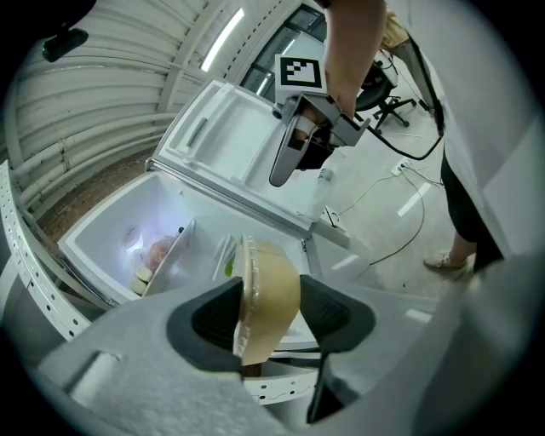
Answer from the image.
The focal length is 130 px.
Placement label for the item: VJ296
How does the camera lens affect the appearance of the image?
The wide-angle lens gives the image a strong fisheye distortion, with dark corners around the view.
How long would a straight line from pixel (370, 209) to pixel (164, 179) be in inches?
60in
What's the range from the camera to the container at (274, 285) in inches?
4in
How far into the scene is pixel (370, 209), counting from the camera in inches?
42in
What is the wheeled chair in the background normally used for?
It is normally used for sitting, typically at a desk or workstation.
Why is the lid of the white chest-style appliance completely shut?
The lid is not shut; it is standing open, and the interior is visible.
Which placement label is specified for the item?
VJ296
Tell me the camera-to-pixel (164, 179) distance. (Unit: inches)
18in
